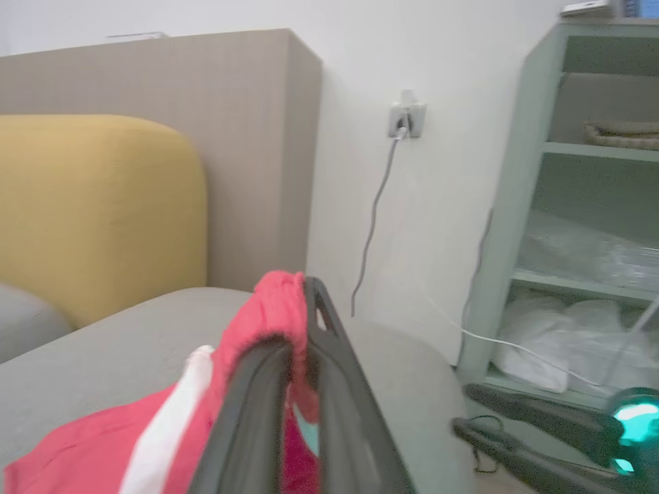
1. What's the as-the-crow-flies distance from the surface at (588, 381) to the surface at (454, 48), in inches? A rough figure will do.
Roughly 33 inches in a straight line.
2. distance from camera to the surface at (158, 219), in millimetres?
Roughly 669 millimetres from the viewpoint.
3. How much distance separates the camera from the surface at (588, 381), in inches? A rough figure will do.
Roughly 29 inches from the viewpoint.
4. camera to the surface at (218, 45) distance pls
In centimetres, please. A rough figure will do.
It's 78 centimetres away.
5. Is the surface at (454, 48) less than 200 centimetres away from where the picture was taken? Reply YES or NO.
YES
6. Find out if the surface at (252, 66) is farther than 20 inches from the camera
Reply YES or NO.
YES
